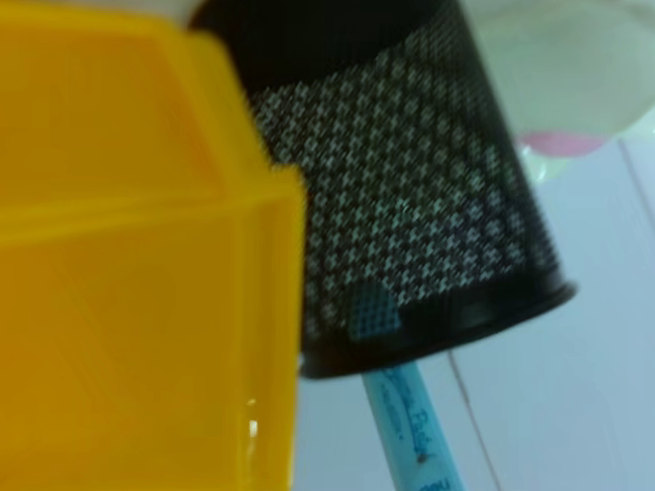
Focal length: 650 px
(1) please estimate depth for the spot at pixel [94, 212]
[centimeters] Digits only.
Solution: 9.8
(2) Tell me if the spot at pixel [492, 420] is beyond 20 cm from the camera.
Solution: yep
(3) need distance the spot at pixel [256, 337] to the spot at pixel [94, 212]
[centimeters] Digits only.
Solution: 4.4
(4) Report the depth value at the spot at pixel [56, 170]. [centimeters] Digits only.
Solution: 9.4
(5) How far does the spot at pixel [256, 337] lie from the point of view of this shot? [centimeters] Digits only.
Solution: 12.8
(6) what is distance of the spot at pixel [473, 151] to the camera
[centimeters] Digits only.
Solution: 16.9
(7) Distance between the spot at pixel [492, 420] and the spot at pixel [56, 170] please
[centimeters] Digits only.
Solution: 47.9
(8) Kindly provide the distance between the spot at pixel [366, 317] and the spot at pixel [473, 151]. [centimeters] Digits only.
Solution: 5.1
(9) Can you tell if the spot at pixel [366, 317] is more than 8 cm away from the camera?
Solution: yep
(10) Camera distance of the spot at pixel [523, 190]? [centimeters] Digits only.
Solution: 17.3
